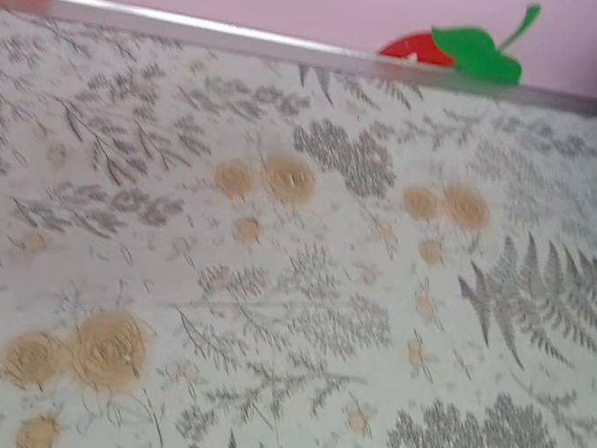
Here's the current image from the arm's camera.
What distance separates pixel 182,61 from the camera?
It's roughly 450 mm from the lens.
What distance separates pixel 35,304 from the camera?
It's roughly 333 mm from the lens.
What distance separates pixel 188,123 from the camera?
It's roughly 426 mm from the lens.
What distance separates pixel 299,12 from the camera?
It's roughly 507 mm from the lens.
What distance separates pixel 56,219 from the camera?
It's roughly 360 mm from the lens.
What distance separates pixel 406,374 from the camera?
It's roughly 391 mm from the lens.
